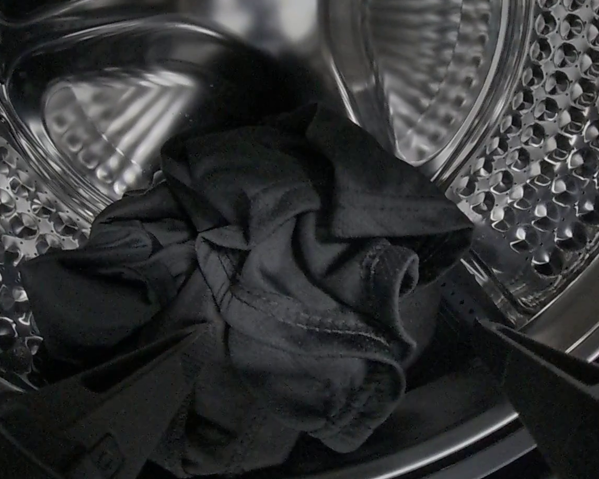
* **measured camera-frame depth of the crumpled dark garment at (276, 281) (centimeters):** 10.1
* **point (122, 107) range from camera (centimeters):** 18.2
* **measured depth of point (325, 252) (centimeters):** 9.9
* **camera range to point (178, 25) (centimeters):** 13.4
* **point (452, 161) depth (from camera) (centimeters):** 24.8
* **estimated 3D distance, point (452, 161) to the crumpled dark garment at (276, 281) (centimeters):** 24.2
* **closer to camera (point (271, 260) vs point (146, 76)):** point (271, 260)
